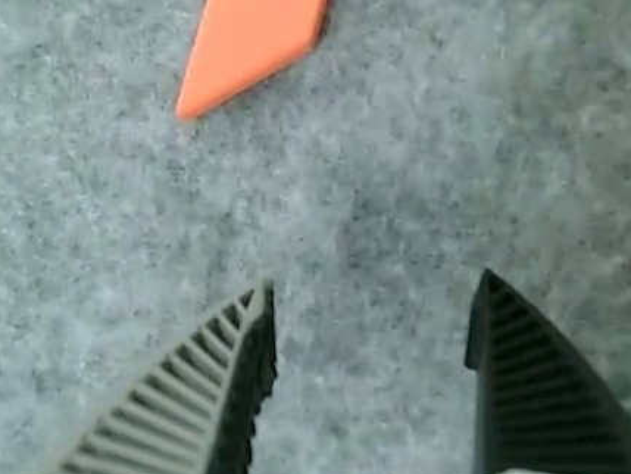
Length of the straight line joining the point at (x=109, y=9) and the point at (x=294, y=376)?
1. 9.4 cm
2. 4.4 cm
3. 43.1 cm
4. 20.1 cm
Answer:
1
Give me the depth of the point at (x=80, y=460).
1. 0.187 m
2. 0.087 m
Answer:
2
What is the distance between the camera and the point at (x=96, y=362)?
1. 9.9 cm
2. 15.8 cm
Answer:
2
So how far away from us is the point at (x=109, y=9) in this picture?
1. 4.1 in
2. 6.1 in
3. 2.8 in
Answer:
2
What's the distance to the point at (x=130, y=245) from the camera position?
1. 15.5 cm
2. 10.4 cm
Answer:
1
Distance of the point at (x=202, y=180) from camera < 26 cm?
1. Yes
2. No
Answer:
1
